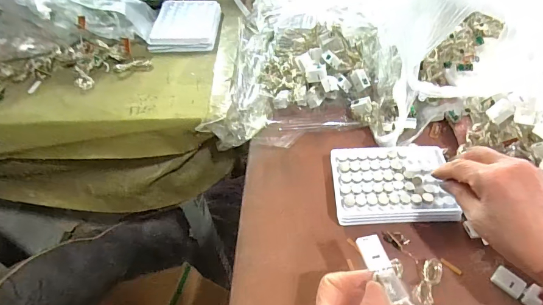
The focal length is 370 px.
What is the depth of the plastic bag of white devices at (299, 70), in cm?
50.8
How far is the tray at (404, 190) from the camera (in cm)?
40.3
